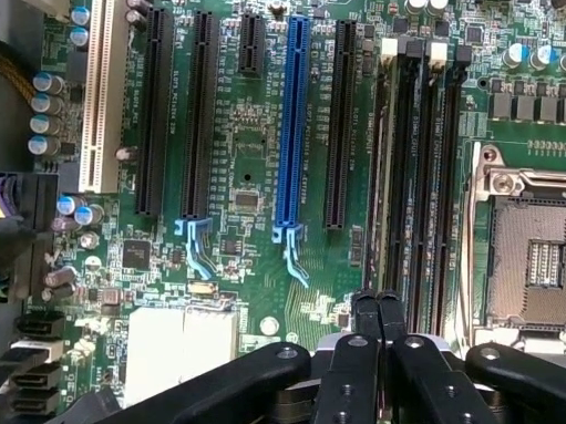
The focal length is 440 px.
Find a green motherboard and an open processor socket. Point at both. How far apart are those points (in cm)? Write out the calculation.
Green motherboard: pixel (254, 126), depth ≈ 19.5 cm
Open processor socket: pixel (547, 259), depth ≈ 19.4 cm
Gap across the image ≈ 14.4 cm
Depth gap = 19.5 - 19.4 = 0.1 cm
Total distance = sqrt(gap across the image^2 + depth gap^2) = sqrt(14.4^2 + 0.1^2) = 14.4 cm
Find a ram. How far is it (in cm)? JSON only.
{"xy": [382, 169], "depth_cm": 19.3}
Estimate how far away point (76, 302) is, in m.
0.193
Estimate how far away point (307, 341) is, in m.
0.194
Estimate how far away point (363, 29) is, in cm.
19.6
